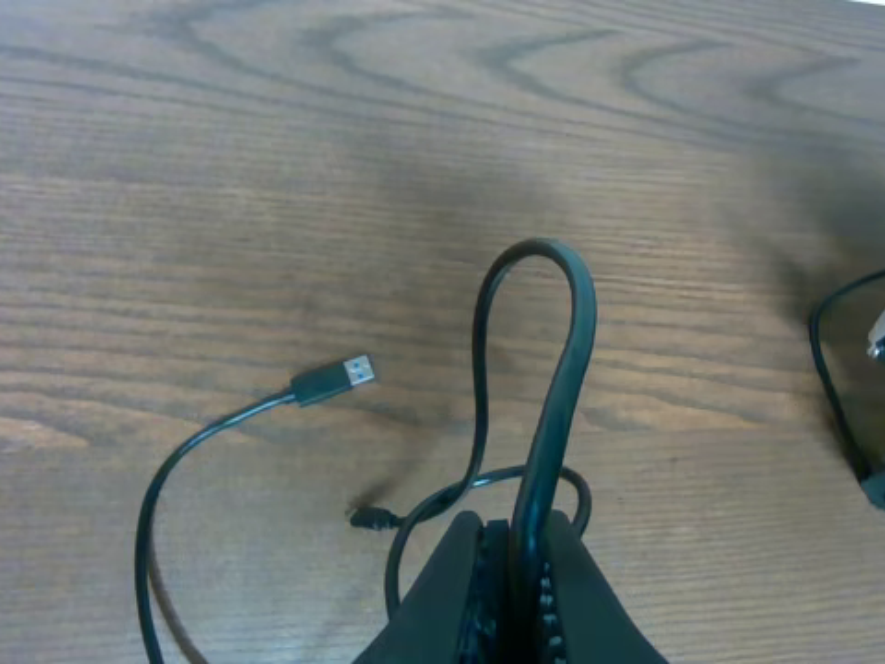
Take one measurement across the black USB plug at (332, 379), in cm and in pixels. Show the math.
True span ≈ 4.0 cm
Edge pixels: (292, 393), (371, 367)
Span in the image = √((371 - 292)² + (393 - 367)²) = 83 px
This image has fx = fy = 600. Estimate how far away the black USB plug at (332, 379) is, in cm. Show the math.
Distance from the camera = focal length × true span / span in the image = 600 × 4.0 / 83 = 28.9 cm
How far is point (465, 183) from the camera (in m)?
0.359
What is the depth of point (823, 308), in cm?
37.8
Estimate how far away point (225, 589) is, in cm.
26.4
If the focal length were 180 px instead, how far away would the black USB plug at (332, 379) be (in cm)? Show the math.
Distance from the camera = focal length × true span / span in the image = 180 × 4.0 / 83 = 8.7 cm
